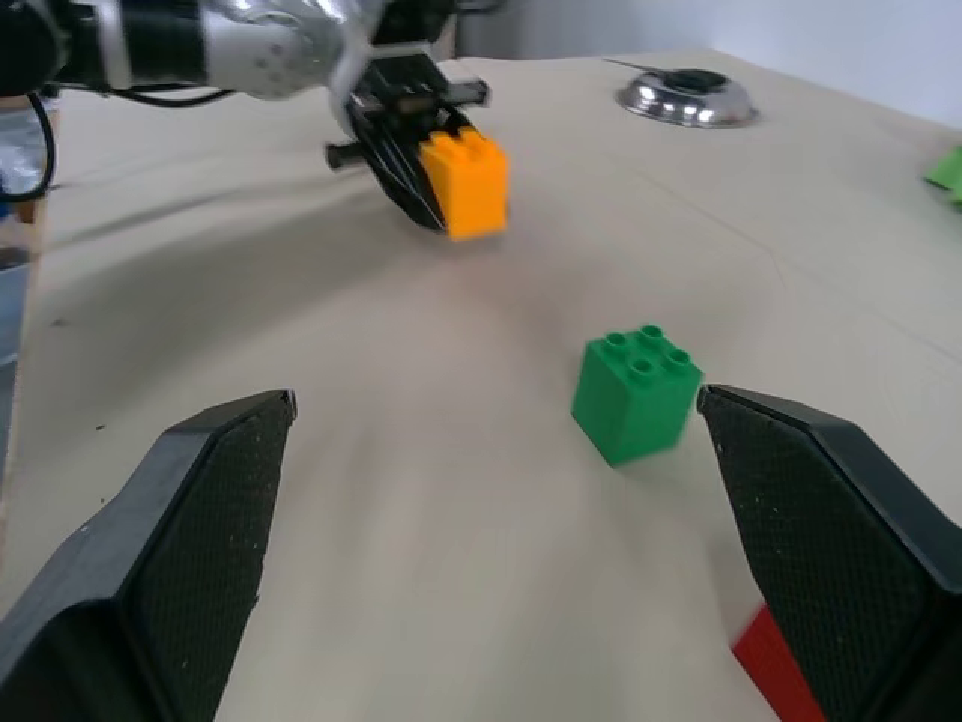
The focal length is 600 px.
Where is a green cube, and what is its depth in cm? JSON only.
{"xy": [639, 382], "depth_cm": 20.4}
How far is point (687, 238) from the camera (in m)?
0.379
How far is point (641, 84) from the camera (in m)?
0.589
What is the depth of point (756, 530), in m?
0.085
